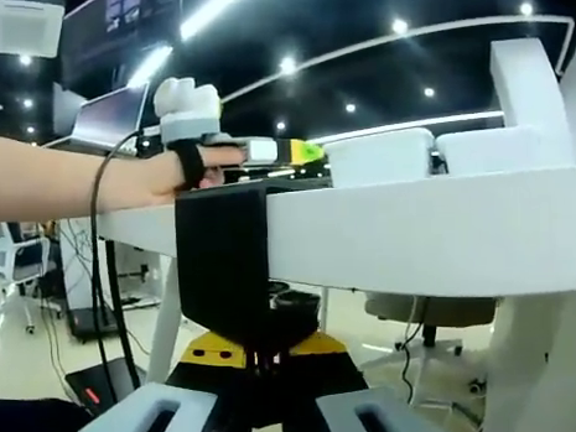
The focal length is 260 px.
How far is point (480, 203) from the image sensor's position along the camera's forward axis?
0.140ft

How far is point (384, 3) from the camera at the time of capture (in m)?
2.034

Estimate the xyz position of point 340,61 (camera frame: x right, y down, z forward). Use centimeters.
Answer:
(80.4, -226.6, 333.4)

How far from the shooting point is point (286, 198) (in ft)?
0.235

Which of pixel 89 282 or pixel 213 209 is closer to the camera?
pixel 213 209

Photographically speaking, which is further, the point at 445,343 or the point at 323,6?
the point at 323,6

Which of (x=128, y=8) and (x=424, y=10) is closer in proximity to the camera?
(x=128, y=8)

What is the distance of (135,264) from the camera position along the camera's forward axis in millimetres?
2045

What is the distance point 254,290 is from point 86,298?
2027mm

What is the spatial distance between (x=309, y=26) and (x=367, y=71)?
1.340m

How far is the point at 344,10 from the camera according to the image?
225.7 cm

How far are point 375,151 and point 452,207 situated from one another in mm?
942

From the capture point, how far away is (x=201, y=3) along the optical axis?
197.4 cm

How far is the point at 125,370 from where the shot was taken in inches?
32.95

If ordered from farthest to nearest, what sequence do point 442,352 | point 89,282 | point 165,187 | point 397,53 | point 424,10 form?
1. point 397,53
2. point 424,10
3. point 89,282
4. point 442,352
5. point 165,187

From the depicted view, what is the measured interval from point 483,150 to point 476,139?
0.045 meters

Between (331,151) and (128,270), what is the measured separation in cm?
208.6

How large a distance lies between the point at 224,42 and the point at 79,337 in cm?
359.2

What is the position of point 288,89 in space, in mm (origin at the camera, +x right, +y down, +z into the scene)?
(23, -2159, 4126)

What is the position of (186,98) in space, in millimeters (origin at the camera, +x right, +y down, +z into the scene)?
(-105, -122, 239)

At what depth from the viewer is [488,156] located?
2.171 ft

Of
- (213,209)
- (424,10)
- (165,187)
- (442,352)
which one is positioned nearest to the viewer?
(213,209)

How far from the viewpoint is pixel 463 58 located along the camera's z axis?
8.841 feet
